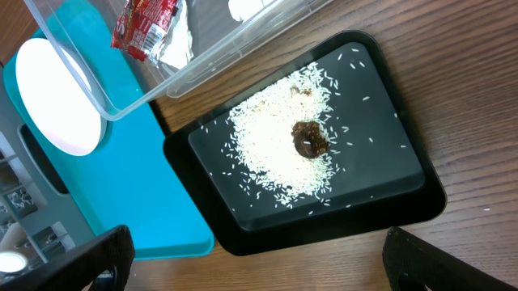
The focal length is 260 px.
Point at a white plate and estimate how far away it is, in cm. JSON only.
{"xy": [65, 116], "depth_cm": 44.0}
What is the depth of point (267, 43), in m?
0.28
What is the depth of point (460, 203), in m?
0.26
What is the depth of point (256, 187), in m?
0.35
